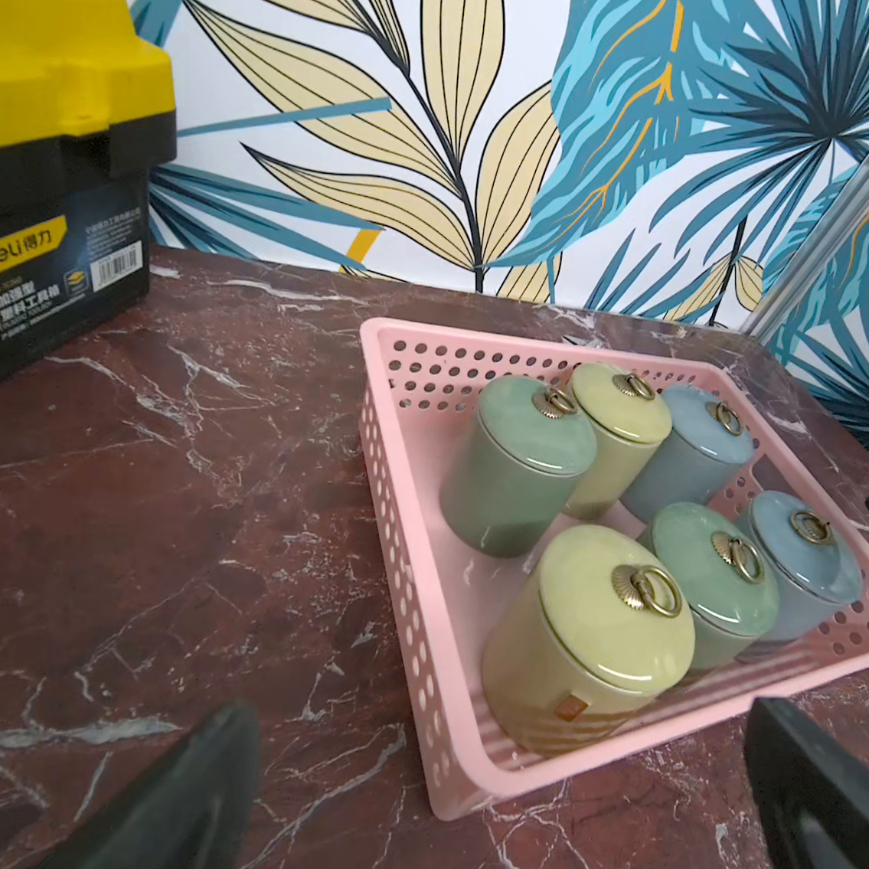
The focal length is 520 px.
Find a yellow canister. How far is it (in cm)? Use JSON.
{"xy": [627, 413], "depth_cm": 35.0}
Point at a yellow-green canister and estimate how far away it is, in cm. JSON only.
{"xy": [591, 643], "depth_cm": 21.8}
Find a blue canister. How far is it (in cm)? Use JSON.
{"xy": [698, 458], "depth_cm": 37.6}
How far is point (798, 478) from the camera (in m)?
0.411
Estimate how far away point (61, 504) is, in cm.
26.3
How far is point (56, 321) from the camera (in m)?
0.308
